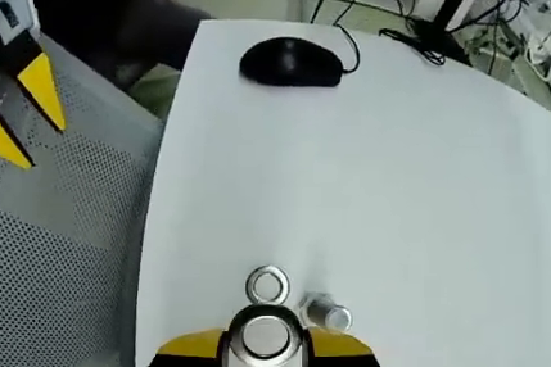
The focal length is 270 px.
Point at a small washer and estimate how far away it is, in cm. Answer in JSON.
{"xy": [270, 270], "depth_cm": 22.1}
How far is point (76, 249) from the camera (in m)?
0.195
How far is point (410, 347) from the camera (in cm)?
19.9
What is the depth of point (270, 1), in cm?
133.5
